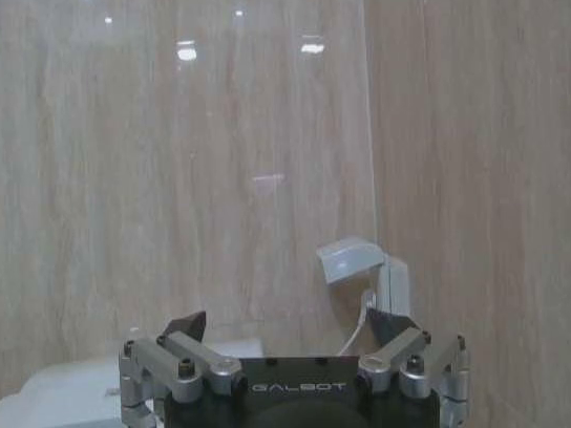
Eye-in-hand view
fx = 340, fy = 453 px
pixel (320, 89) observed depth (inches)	27.9
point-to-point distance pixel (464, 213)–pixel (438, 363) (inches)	14.5
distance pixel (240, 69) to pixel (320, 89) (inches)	6.6
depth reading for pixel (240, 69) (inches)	27.2
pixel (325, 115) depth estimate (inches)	27.8
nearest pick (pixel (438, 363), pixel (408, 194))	pixel (438, 363)
